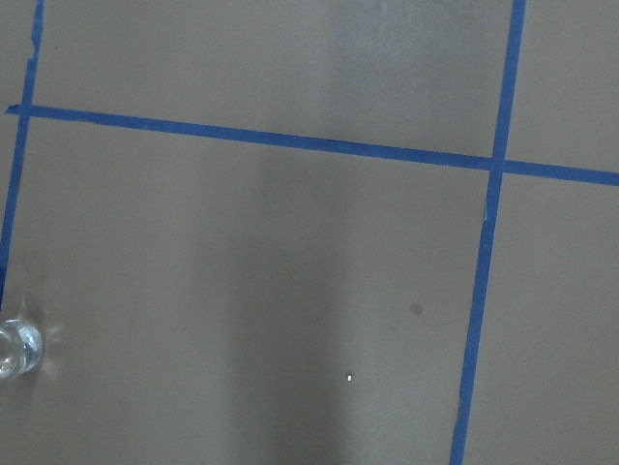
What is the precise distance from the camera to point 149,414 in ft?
1.225

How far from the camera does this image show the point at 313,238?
363 mm

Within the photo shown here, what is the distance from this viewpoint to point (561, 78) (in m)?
0.346

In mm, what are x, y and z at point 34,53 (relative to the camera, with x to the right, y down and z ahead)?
(-243, -155, 391)

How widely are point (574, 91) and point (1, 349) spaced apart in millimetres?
500

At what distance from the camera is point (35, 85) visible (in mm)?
390

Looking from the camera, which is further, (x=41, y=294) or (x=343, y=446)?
(x=41, y=294)

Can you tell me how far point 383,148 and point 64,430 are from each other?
35.9cm

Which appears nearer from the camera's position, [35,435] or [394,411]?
[394,411]

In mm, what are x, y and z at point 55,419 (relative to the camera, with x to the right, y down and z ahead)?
(-219, 162, 382)

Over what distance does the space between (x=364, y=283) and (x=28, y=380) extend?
0.988 ft

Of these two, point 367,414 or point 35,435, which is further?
point 35,435

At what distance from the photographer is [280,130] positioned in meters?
0.367

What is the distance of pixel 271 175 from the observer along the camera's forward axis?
1.205 feet

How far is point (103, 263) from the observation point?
0.380 m

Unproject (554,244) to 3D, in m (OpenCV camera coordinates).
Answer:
(0.188, 0.010, 0.344)

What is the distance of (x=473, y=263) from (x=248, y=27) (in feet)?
0.871

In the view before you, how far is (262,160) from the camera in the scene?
36.8 cm

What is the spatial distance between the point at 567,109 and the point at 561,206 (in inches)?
2.96

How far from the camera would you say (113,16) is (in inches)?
15.12

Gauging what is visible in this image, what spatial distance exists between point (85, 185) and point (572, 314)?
408 millimetres
